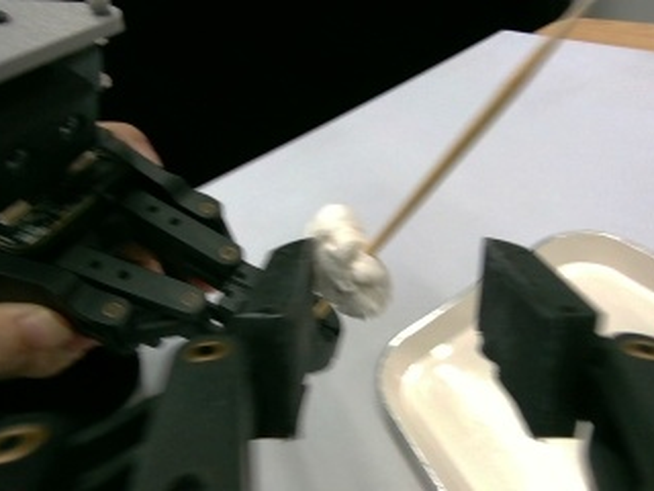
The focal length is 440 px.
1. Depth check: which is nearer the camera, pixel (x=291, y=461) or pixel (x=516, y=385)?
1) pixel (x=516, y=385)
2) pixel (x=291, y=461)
1) pixel (x=516, y=385)
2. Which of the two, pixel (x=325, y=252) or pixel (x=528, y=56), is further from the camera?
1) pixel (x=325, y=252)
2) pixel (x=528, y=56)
2) pixel (x=528, y=56)
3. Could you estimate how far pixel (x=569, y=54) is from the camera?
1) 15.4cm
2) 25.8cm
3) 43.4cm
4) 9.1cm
3) 43.4cm
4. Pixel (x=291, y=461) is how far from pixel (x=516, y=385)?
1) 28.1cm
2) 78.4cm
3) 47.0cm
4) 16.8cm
4) 16.8cm
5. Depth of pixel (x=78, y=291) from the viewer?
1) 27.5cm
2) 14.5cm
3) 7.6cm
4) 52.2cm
2) 14.5cm
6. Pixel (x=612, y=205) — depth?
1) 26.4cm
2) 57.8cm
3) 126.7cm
1) 26.4cm
